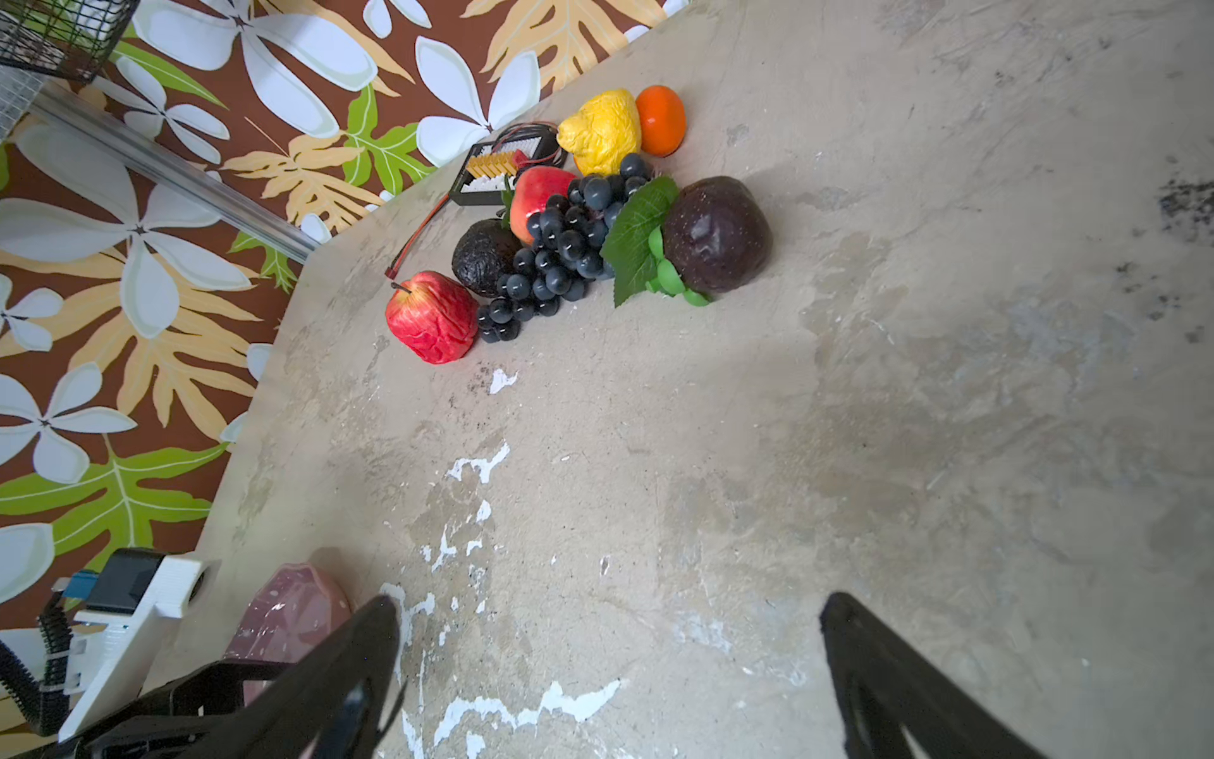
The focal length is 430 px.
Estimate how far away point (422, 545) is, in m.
0.335
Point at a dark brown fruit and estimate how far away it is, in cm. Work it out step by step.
Pixel: (714, 228)
Edges: (686, 187), (743, 284)
Size in the image = sqrt((743 - 686)^2 + (284 - 187)^2) = 113 px
True size ≈ 5.8 cm
Depth = focal length * true size / size in the image = 430 * 5.8 / 113 = 22.1 cm
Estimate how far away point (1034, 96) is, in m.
0.207
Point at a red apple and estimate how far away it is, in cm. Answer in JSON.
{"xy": [432, 307], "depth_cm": 34.3}
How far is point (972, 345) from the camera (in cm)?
18.7
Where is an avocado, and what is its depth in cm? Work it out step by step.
Pixel: (487, 248)
Edges: (466, 286), (504, 228)
Size in the image = sqrt((504 - 466)^2 + (286 - 228)^2) = 69 px
True size ≈ 5.5 cm
Depth = focal length * true size / size in the image = 430 * 5.5 / 69 = 34.3 cm
